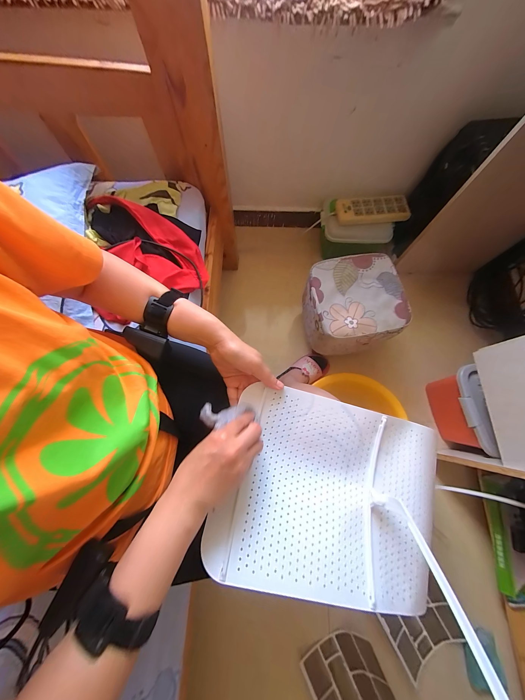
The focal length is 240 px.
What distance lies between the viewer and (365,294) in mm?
725

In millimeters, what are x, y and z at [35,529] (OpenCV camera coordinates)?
(-185, 146, 198)

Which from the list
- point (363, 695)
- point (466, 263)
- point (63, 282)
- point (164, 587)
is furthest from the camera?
point (466, 263)

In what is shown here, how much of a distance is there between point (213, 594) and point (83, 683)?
829 mm

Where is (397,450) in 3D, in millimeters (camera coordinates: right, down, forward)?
(233, 173, 419)

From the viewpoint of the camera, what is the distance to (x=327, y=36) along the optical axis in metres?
0.510

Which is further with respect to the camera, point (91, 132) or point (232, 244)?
point (232, 244)

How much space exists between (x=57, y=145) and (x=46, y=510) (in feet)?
2.625

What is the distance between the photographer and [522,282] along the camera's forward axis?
0.871 m

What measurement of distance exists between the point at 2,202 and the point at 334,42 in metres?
0.725

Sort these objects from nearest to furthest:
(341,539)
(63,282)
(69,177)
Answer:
(63,282)
(341,539)
(69,177)

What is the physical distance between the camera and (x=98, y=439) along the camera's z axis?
255 mm

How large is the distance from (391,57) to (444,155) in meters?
0.340

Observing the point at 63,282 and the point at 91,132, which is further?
the point at 91,132

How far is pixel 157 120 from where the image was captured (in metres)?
0.543

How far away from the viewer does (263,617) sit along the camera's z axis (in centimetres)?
78.2

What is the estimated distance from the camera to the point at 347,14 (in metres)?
0.477

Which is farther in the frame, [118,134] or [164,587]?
[118,134]

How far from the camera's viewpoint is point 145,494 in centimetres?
32.3

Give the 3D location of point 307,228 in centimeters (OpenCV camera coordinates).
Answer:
(19.7, -53.4, 106.9)

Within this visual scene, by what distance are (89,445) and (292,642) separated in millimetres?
959

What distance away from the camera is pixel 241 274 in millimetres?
1105

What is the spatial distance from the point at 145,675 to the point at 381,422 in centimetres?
57.3
